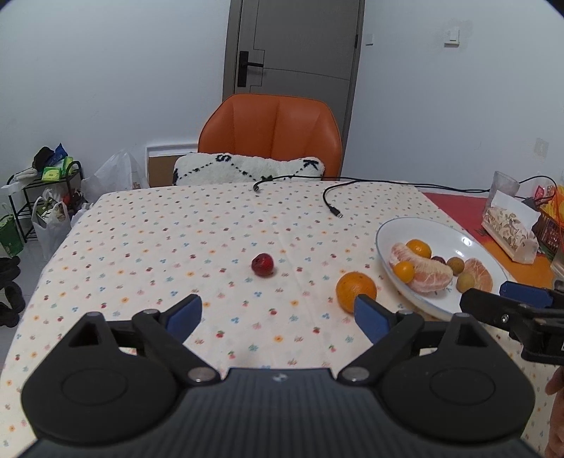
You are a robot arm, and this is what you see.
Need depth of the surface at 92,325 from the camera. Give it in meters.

Looks like 0.075 meters.

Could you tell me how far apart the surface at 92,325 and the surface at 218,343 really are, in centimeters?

My estimate is 15.1 centimeters.

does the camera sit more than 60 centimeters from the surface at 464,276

nope

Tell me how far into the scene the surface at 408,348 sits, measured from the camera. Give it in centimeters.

It's 7.5 centimeters away.

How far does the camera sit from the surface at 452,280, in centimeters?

That's 29.6 centimeters.

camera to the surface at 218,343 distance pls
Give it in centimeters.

About 21.2 centimeters from the camera.

